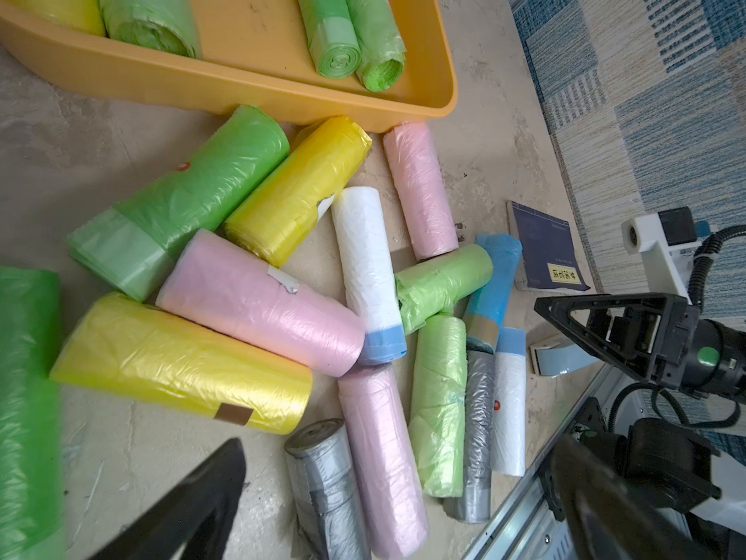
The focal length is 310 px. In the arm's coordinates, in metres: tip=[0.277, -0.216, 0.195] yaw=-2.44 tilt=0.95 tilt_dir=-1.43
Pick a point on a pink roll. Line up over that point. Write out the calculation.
Pink roll: pixel (225, 290)
Where the gripper would land: (275, 408)
Offset right in the image ≈ -0.040 m
Offset up in the image ≈ 0.065 m
Image right, in the arm's axes = (cos(yaw), sin(yaw)) = (cos(-2.44), sin(-2.44)) = (-0.764, -0.645)
Image up, in the arm's axes = (-sin(yaw), cos(yaw)) = (0.645, -0.764)
Move = offset right × image right + offset up × image up = -0.040 × (-0.764, -0.645) + 0.065 × (0.645, -0.764) = (0.072, -0.024) m
New position = tip + move = (0.277, -0.216) + (0.072, -0.024) = (0.349, -0.240) m
Distance to move = √(0.072² + (-0.024)²) = 0.076 m
Lined up before moving (within 0.02 m)? 0.076 ≥ 0.02, so no
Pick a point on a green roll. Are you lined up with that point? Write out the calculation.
Green roll: pixel (128, 243)
Where the gripper would land: (275, 408)
Offset right in the image ≈ -0.089 m
Offset up in the image ≈ 0.084 m
Image right, in the arm's axes = (cos(yaw), sin(yaw)) = (cos(-2.44), sin(-2.44)) = (-0.764, -0.645)
Image up, in the arm's axes = (-sin(yaw), cos(yaw)) = (0.645, -0.764)
Move = offset right × image right + offset up × image up = -0.089 × (-0.764, -0.645) + 0.084 × (0.645, -0.764) = (0.122, -0.007) m
New position = tip + move = (0.277, -0.216) + (0.122, -0.007) = (0.399, -0.223) m
Distance to move = √(0.122² + (-0.007)²) = 0.122 m
Lined up (within 0.02 m)? 0.122 ≥ 0.02, so no
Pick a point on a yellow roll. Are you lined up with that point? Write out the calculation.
Yellow roll: pixel (138, 353)
Where the gripper would land: (275, 408)
Offset right in the image ≈ -0.074 m
Offset up in the image ≈ 0.030 m
Image right, in the arm's axes = (cos(yaw), sin(yaw)) = (cos(-2.44), sin(-2.44)) = (-0.764, -0.645)
Image up, in the arm's axes = (-sin(yaw), cos(yaw)) = (0.645, -0.764)
Move = offset right × image right + offset up × image up = -0.074 × (-0.764, -0.645) + 0.030 × (0.645, -0.764) = (0.076, 0.025) m
New position = tip + move = (0.277, -0.216) + (0.076, 0.025) = (0.353, -0.191) m
Distance to move = √(0.076² + 0.025²) = 0.080 m
Lined up (within 0.02 m)? 0.080 ≥ 0.02, so no
